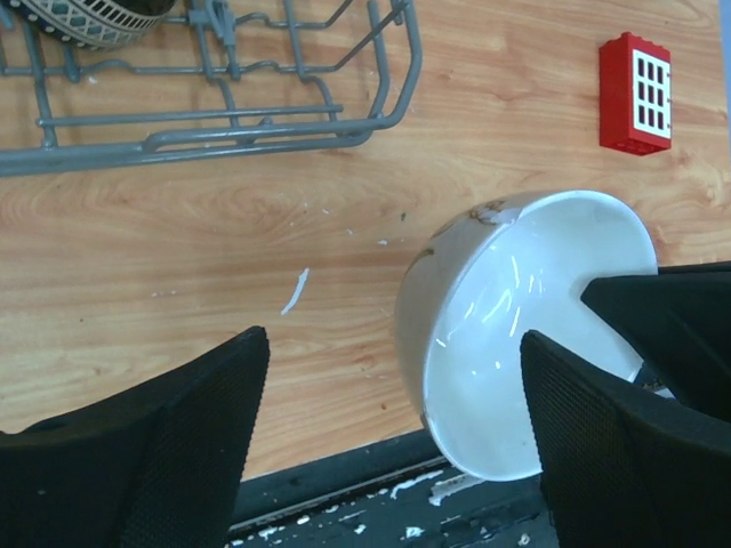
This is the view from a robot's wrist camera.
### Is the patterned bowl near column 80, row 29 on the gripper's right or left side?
left

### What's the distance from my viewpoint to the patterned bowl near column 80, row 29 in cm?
21.0 cm

